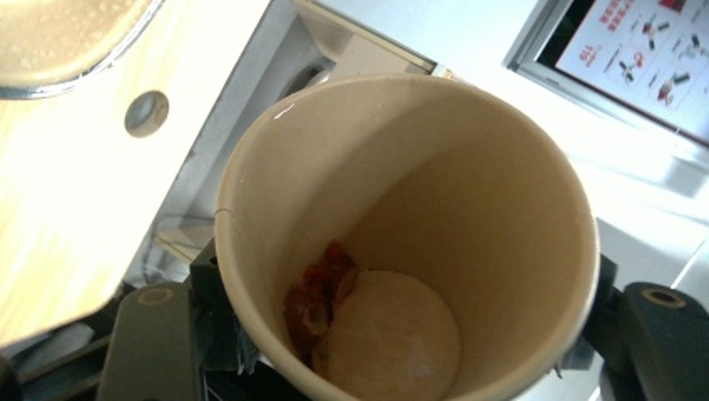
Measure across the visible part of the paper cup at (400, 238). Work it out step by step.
Real size: about 7.2 cm
Opposite edges: (216, 238), (597, 238)
Size in pixels = 597 - 216 = 381 px
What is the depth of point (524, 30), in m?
1.308
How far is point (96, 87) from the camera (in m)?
0.274
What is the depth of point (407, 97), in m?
0.098
